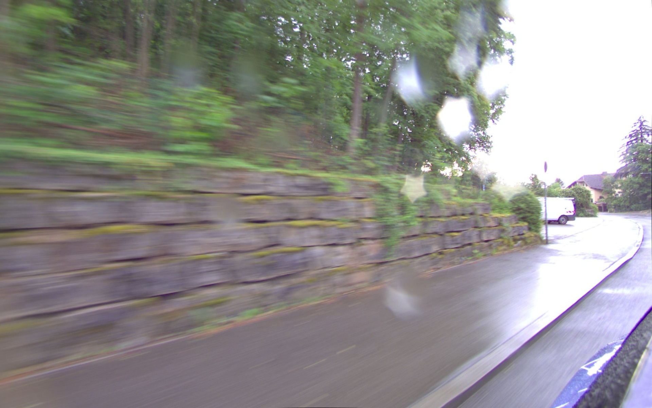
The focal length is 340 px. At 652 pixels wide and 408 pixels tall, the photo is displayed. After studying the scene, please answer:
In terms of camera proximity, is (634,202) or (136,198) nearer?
(136,198)

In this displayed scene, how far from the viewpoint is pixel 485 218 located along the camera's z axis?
9.26 meters

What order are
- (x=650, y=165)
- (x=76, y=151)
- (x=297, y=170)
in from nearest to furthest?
(x=76, y=151)
(x=297, y=170)
(x=650, y=165)

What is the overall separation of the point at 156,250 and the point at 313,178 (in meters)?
2.47

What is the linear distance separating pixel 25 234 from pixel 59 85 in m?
1.57

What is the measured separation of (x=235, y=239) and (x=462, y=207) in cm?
640

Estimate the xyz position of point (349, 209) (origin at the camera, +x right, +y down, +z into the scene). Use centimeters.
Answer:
(47, 16, 575)

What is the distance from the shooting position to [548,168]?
1178cm

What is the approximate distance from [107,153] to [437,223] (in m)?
6.29

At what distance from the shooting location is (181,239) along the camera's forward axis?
3.82m

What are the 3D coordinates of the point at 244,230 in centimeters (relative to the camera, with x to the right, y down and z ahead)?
(-99, 38, 432)

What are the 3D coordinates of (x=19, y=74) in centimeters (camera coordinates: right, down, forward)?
(-315, -125, 351)

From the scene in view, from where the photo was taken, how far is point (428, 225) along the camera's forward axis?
7.29 metres

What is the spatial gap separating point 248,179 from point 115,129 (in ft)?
7.08

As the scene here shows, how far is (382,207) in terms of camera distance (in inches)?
250

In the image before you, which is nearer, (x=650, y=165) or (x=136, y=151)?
(x=136, y=151)

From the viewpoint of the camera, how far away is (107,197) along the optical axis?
11.2ft

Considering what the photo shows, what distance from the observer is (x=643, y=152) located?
252 ft

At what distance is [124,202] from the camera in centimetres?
352

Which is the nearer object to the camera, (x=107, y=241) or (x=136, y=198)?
(x=107, y=241)

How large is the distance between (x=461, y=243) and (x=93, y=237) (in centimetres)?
745

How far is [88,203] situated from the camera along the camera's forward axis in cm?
333

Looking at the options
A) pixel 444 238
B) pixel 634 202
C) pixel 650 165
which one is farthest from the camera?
pixel 634 202
